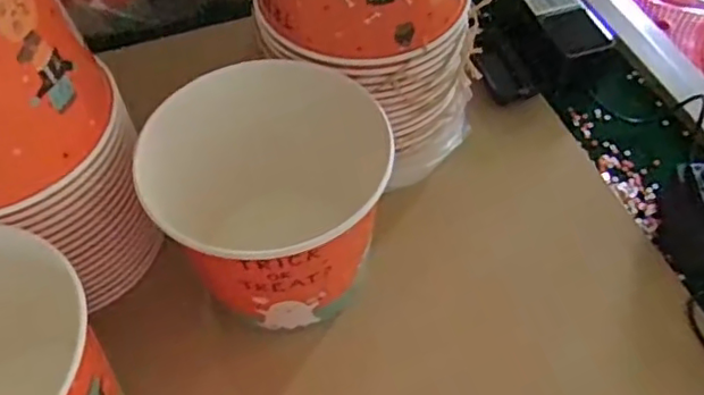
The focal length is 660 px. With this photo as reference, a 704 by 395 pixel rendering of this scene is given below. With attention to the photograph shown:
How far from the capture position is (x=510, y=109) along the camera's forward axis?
2.054 feet

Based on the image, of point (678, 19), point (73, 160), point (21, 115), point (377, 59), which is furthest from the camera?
point (678, 19)

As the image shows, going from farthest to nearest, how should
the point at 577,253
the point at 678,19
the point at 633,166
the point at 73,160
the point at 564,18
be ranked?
the point at 678,19 → the point at 564,18 → the point at 633,166 → the point at 577,253 → the point at 73,160

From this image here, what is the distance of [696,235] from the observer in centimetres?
50.8

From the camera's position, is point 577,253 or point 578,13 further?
point 578,13

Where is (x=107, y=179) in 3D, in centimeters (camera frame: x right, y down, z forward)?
(-16.5, -1.2, 44.9)

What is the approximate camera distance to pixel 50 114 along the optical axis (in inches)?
15.37

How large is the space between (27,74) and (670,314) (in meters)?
0.47

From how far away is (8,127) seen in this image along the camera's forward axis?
0.37 meters

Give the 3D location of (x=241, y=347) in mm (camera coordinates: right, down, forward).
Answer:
(-83, 112, 496)

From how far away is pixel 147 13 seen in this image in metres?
0.71

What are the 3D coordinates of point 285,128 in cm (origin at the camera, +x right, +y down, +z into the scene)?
(-5.0, -5.1, 49.8)

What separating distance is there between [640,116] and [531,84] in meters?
0.10

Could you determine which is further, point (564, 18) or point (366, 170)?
point (564, 18)

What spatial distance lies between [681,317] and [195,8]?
55.9 cm

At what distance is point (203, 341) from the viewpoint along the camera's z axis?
0.49 m

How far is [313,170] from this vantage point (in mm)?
504

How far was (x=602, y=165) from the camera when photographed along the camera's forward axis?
0.60 meters

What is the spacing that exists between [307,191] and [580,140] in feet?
0.90

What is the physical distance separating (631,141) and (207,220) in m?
0.39

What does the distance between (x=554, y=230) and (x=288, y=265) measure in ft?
0.82

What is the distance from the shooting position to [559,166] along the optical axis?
0.59 metres
